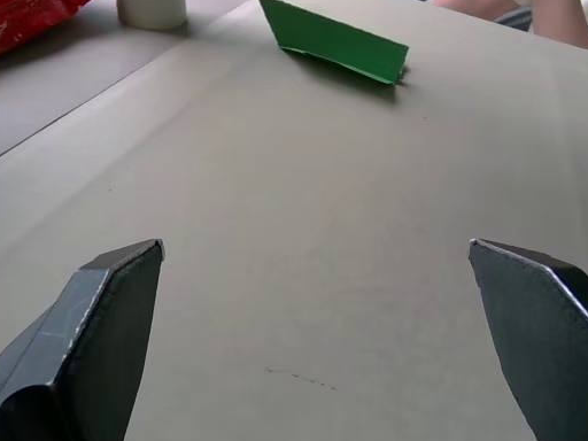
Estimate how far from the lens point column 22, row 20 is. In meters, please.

The range from the camera to point column 22, row 20 is 0.336 m.

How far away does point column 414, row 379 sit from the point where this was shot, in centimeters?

The camera is separated from point column 414, row 379 by 19.6 cm.

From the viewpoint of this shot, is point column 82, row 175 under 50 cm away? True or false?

True

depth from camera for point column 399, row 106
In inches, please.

The range from the camera to point column 399, row 106 is 14.7 in.

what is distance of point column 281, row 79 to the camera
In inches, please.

The depth of point column 281, row 79 is 14.9 in.

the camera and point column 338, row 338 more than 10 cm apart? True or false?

True

